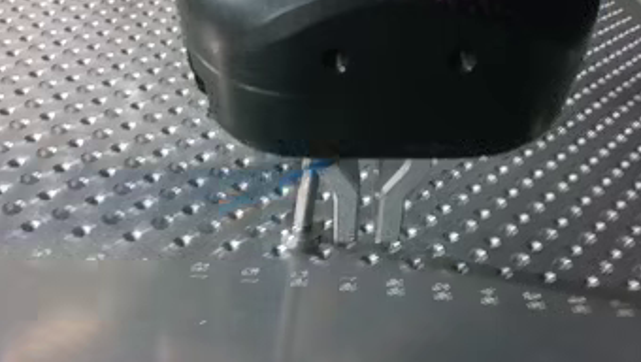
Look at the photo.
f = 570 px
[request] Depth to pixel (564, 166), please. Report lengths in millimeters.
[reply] 327 millimeters
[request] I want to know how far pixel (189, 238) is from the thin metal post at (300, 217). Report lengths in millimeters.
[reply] 48 millimeters
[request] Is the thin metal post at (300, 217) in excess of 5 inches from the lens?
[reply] yes
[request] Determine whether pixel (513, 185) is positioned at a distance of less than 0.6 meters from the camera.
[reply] yes
